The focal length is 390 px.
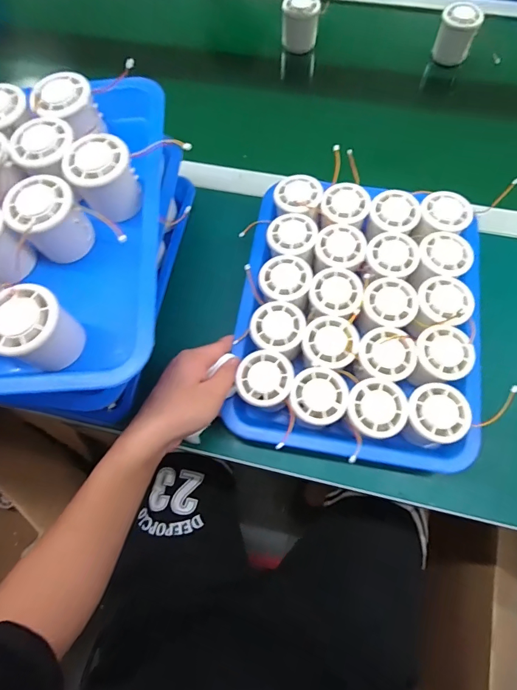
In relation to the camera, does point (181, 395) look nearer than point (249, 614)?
Yes

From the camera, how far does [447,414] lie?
37.6cm

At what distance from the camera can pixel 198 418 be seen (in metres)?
0.368

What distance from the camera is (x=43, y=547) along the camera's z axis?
33.3 cm

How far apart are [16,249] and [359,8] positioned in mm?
662

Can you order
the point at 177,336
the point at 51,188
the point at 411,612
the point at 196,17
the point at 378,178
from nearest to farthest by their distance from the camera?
the point at 51,188, the point at 177,336, the point at 411,612, the point at 378,178, the point at 196,17

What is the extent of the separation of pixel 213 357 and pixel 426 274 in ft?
0.807

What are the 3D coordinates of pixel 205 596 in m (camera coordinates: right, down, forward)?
(-0.073, 0.343, 0.535)

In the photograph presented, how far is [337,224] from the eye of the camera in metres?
0.455

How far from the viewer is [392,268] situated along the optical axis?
17.12 inches

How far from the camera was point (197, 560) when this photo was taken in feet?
1.831

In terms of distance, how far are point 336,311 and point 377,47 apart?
0.540 metres

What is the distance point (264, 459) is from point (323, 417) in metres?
0.094

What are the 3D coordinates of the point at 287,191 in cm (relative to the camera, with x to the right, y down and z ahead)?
(3.5, -18.4, 47.1)

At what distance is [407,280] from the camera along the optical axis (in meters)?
0.427

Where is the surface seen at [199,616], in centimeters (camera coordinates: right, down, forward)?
(-7.9, 36.0, 52.2)

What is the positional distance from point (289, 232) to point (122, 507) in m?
0.332

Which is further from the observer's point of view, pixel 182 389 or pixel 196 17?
pixel 196 17

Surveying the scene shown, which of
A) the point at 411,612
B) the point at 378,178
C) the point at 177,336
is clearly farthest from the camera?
the point at 378,178

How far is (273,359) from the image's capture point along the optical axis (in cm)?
40.0

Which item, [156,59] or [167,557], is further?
[156,59]

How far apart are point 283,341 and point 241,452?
0.436ft

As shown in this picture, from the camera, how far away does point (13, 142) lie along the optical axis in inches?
14.11
